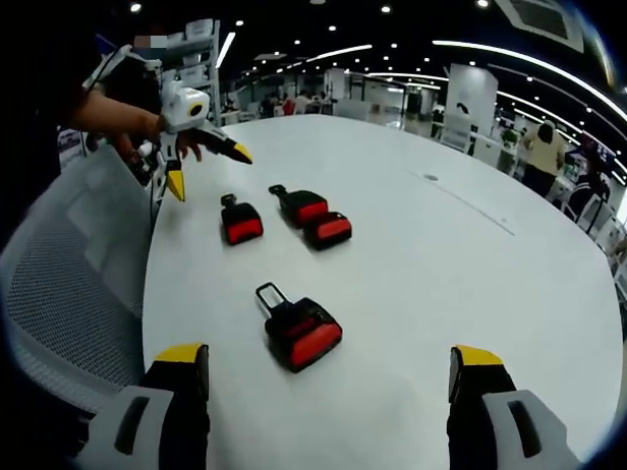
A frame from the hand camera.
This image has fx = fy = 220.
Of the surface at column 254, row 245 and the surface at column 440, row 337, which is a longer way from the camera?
The surface at column 254, row 245.
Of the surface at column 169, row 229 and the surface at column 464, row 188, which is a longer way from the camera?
The surface at column 464, row 188.
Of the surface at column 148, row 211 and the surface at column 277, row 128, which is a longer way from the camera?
The surface at column 277, row 128.
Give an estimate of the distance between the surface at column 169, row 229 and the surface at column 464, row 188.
Approximately 659mm.
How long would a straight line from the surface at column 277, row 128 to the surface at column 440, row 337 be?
Approximately 1060mm.
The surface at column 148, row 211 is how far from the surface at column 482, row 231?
Approximately 661mm.
